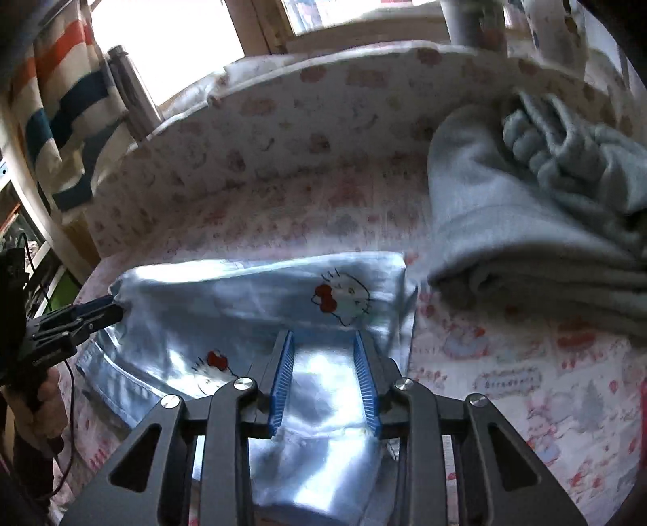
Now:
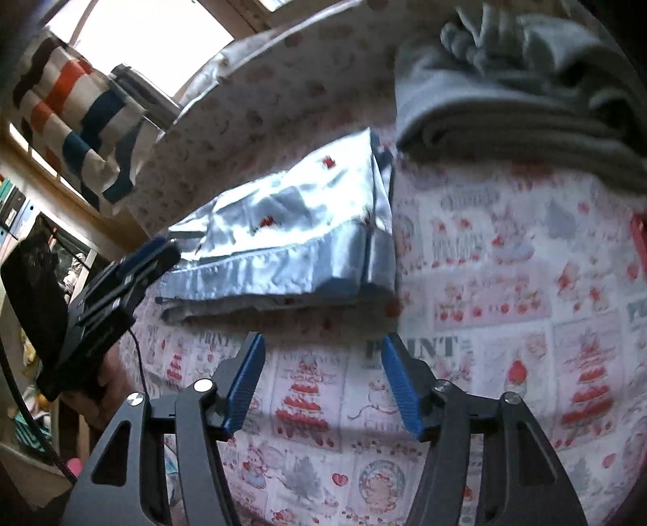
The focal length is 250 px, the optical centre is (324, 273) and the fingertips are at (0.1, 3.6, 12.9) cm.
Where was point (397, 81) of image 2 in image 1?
[433, 168]
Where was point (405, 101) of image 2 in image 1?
[453, 212]
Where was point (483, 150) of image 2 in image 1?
[531, 306]
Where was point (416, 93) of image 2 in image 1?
[469, 204]
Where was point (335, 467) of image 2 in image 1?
out of view
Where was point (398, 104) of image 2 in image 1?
[438, 210]
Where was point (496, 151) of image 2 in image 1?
[545, 309]
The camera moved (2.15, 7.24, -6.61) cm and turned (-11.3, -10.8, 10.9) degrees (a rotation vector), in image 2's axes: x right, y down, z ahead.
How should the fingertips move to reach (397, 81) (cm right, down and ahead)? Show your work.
Match in image 1: (433, 168)
Lens distortion: too large to triangulate
Depth ≈ 19.8 cm
Right of the camera ≈ 7.8 cm
Down from the camera ≈ -20.3 cm
Offset = (right, down, depth) - fingertips = (7.8, -20.3, 19.8) - (0.1, 3.6, 12.9) = (7.7, -23.9, 6.9) cm
Is that point where the fingertips would close? no
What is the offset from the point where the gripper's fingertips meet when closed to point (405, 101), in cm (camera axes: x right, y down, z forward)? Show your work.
Match in image 1: (453, 212)
Lens distortion: significant, but it mostly cancels in the depth
Without the rotation = (453, 212) rotated by (11.3, 10.8, -10.9) degrees = (512, 109)
Disparity in x = 512 - 405 = 107 px
Pixels from centre = 512 - 324 = 188 px
Depth = (focal length * move right - pixels from centre * move ahead) / disparity = (250 * 2.15 - 188 * (-6.61)) / 107 = (537.5 - (-1242.68)) / 107 = 1780.18 / 107 = 16.6 cm
Right of the camera ≈ 6.9 cm
Down from the camera ≈ -14.6 cm
Offset = (right, down, depth) - fingertips = (6.9, -14.6, 16.6) - (0.1, 3.6, 12.9) = (6.8, -18.2, 3.7) cm
Is that point where the fingertips would close? no
